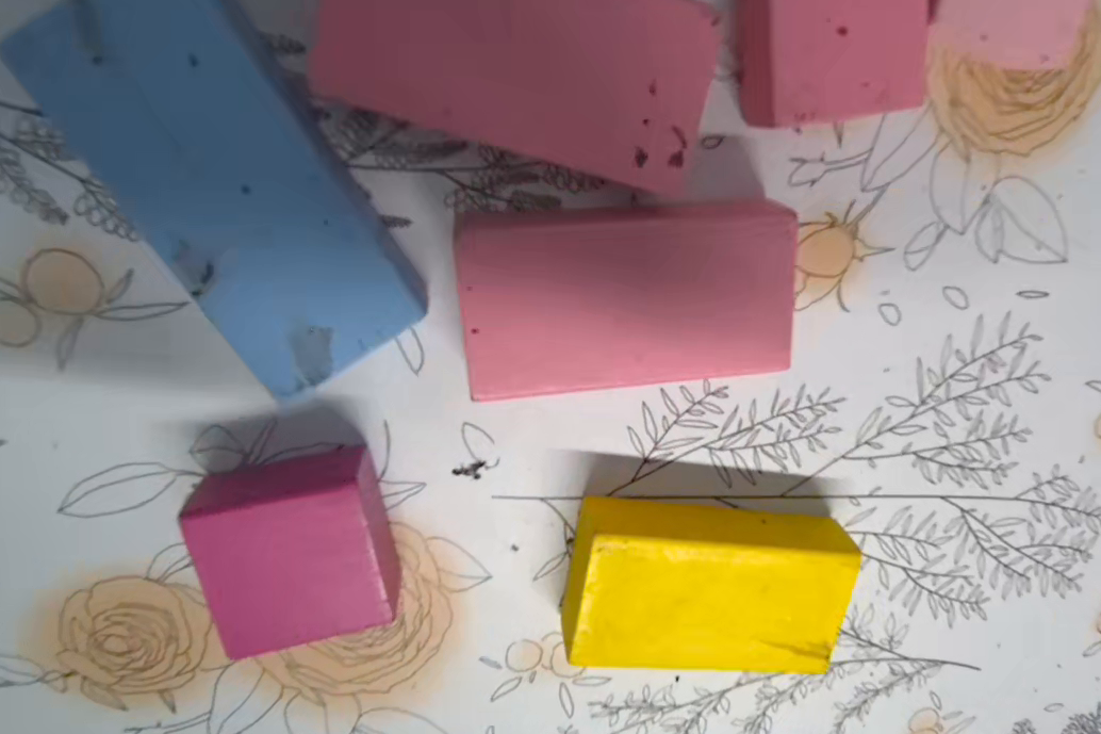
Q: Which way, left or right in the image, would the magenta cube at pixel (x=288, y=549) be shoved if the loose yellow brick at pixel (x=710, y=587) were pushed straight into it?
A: left
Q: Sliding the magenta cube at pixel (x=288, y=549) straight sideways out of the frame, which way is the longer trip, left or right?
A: right
